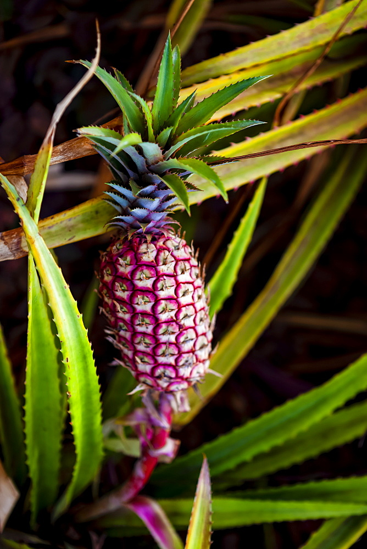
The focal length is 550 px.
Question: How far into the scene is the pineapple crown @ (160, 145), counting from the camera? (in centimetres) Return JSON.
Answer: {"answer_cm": 36.7}

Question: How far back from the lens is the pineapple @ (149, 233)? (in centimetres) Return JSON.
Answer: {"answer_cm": 39.0}

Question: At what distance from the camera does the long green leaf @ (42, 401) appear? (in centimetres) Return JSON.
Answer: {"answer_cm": 43.8}

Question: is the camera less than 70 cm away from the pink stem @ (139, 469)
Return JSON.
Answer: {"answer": true}

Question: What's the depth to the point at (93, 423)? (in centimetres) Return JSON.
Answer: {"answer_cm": 43.0}

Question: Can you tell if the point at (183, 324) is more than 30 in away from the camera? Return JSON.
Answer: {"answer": false}

